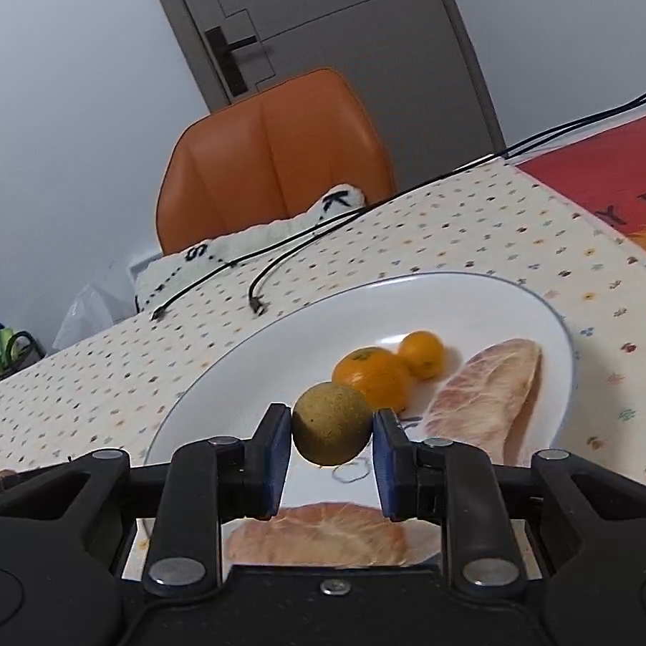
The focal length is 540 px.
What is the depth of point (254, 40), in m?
1.549
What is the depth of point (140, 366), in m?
0.455
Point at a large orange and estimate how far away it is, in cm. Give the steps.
Position in the image: (377, 374)
Edges: (346, 355), (408, 400)
Size in the image = √((408 − 346)² + (400 − 355)²) = 77 px
Physical size ≈ 3.7 cm
Distance = focal length × physical size / size in the image = 540 × 3.7 / 77 = 25.9 cm
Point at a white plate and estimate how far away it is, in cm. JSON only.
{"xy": [473, 312], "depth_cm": 27.1}
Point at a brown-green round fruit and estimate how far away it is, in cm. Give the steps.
Position in the image: (329, 416)
Edges: (331, 382), (331, 465)
Size in the image = 465 − 382 = 83 px
Physical size ≈ 2.2 cm
Distance = focal length × physical size / size in the image = 540 × 2.2 / 83 = 14.3 cm
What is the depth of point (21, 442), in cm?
41.1
